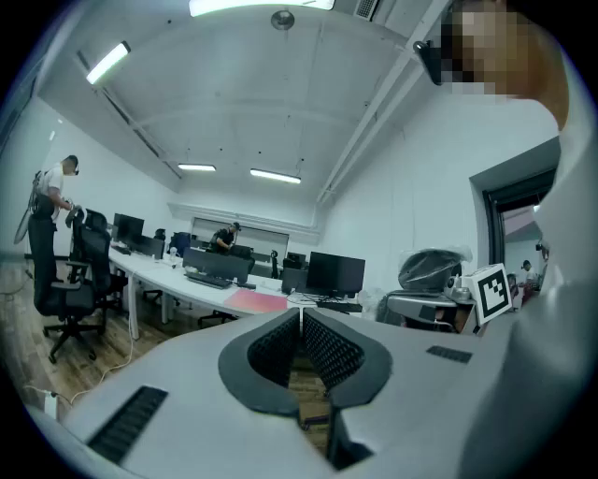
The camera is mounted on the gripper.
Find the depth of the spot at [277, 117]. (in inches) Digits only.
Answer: 82.6
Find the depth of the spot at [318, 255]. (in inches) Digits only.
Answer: 54.1
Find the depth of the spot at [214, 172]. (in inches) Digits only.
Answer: 158.6
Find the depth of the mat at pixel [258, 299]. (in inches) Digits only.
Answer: 41.6
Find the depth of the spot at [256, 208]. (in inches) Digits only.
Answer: 172.5
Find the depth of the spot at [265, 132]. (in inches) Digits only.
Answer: 97.7
